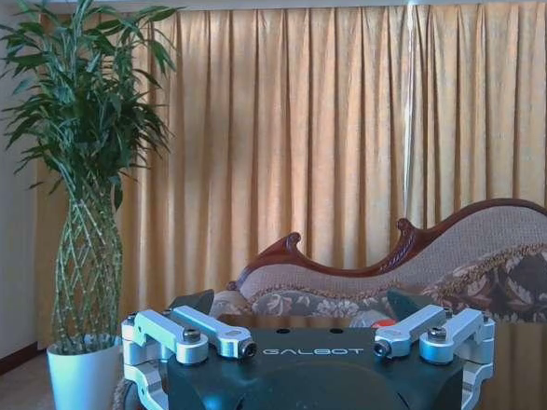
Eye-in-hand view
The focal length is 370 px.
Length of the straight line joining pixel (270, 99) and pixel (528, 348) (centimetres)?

Around 214.7 centimetres.

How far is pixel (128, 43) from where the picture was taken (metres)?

The depth is 1.928 metres.

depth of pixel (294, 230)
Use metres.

Estimated at 2.404 metres.

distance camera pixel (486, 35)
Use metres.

Around 2.342 metres.

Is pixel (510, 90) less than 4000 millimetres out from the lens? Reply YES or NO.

YES

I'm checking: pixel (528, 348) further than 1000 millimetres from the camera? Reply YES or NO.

NO

